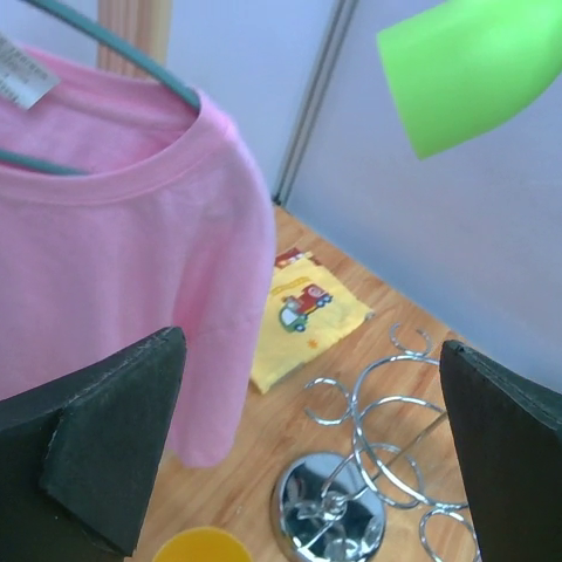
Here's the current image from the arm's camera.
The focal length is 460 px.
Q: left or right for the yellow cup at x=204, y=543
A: Left.
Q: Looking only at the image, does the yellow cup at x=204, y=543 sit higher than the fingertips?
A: No.
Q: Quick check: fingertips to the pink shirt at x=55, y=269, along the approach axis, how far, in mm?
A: Roughly 114 millimeters.
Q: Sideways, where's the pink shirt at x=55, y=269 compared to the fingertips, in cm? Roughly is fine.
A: 17 centimeters left.
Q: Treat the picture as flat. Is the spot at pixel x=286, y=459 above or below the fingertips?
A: Below.
